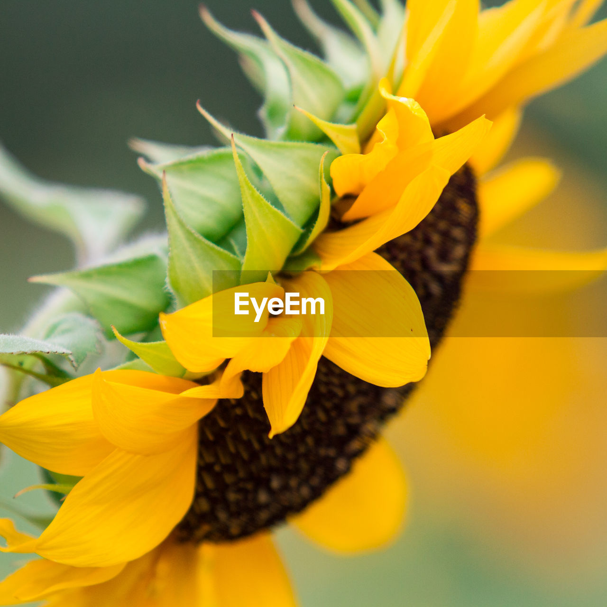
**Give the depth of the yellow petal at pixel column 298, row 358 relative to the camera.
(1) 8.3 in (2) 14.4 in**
(1)

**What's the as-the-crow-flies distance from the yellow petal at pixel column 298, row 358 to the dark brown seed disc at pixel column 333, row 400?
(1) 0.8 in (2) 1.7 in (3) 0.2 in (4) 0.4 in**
(2)

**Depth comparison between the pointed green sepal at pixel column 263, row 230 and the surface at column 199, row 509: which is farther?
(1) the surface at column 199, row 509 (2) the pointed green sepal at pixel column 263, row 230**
(1)

